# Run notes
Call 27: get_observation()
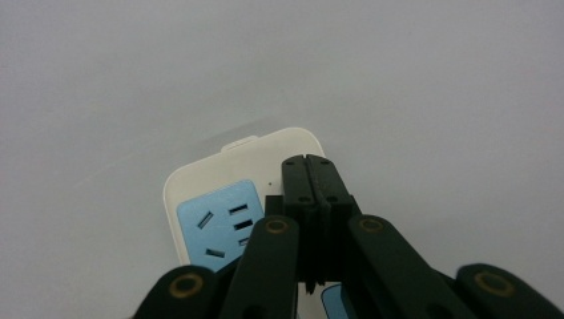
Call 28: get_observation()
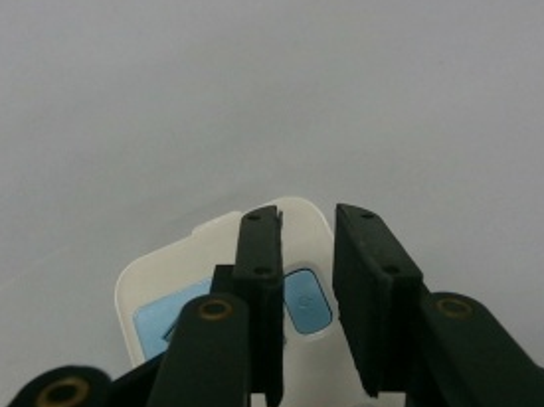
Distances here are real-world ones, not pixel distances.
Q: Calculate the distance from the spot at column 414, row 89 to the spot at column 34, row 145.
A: 0.16 metres.
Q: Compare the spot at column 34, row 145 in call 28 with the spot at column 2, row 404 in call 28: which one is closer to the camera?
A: The spot at column 2, row 404 in call 28.
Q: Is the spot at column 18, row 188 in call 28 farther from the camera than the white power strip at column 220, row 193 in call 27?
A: Yes.
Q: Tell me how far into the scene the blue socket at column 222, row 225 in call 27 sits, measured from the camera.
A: 0.12 metres.
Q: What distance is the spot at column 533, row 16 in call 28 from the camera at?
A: 0.17 metres.
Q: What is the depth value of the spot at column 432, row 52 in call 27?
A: 0.15 metres.
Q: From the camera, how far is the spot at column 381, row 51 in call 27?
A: 0.15 metres.
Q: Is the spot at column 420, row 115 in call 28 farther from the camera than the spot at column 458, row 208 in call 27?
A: Yes.
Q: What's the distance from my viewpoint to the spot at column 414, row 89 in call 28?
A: 0.17 metres.
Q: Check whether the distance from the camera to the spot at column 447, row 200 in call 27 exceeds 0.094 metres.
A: Yes.
